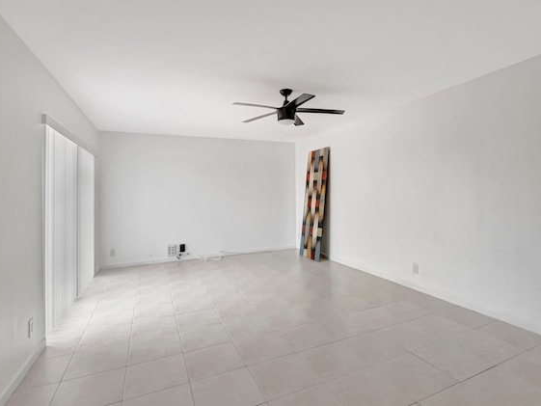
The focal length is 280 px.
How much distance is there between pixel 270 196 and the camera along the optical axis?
6.32m

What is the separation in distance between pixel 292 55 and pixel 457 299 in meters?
3.20

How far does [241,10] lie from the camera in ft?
6.05

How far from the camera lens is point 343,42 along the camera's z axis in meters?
2.22

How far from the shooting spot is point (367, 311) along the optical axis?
308cm

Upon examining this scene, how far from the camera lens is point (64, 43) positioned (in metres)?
2.23

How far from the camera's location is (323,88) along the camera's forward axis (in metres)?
3.14

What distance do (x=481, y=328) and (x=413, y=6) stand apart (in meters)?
2.84

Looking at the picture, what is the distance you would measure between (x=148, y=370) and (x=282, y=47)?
273 centimetres

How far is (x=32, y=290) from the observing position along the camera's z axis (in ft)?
7.46

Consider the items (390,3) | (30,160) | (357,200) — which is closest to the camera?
(390,3)

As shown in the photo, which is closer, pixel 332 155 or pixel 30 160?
pixel 30 160

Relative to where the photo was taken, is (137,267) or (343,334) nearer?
(343,334)

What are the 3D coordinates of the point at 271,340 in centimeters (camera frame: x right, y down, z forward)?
(1, 124, 250)

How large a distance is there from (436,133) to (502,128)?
0.72 m

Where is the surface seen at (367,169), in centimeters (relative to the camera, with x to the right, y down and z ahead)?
(158, -55, 447)

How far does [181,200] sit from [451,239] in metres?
4.57

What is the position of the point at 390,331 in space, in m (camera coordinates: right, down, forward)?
(1.14, 1.22, 2.61)

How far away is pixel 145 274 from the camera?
470 cm

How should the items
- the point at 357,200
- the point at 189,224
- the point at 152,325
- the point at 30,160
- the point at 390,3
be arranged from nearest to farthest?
the point at 390,3
the point at 30,160
the point at 152,325
the point at 357,200
the point at 189,224

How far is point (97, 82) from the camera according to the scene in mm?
2987

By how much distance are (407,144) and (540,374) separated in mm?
2737
